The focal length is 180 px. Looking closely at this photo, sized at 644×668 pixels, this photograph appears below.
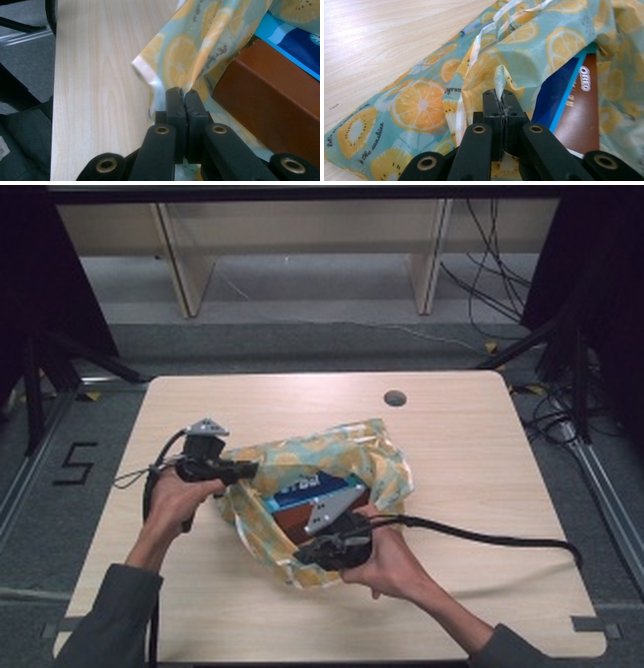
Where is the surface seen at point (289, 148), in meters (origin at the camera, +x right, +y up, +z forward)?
(0.096, -0.044, 0.128)

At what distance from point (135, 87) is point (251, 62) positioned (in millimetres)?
117

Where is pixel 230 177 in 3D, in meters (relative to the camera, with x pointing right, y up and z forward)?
(0.020, -0.025, 0.050)

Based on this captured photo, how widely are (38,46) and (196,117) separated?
4.146 feet

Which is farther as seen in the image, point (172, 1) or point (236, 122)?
point (172, 1)

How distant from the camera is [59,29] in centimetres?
24.8

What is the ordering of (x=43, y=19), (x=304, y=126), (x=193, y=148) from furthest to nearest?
(x=43, y=19) > (x=304, y=126) > (x=193, y=148)

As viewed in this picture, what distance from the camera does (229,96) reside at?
161 mm

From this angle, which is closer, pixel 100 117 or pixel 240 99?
pixel 240 99

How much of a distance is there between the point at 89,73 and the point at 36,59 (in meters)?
1.03

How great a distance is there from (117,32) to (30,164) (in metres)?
0.22

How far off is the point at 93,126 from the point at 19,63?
1127 millimetres

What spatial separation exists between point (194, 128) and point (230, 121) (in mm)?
106

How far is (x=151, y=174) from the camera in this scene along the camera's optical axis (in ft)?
0.16

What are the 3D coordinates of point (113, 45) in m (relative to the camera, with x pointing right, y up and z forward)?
(-0.060, 0.058, 0.226)

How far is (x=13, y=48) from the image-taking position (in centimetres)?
106.4

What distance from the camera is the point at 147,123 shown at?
176 millimetres

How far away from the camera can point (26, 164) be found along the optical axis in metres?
0.24

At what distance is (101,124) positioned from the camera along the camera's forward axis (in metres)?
0.18

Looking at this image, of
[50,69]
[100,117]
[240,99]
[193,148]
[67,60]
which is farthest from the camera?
[50,69]

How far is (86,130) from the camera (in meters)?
0.18

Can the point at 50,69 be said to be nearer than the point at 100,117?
No

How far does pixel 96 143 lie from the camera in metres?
0.17
